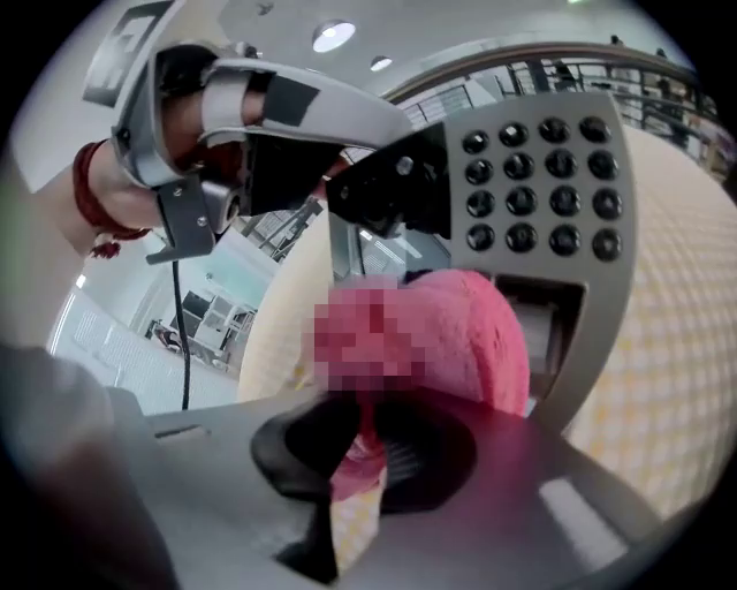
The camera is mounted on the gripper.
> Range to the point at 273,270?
158 cm.
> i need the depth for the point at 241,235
The depth is 130 cm.
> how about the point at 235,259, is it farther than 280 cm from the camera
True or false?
false
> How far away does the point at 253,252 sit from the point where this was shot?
I'd say 140 cm.
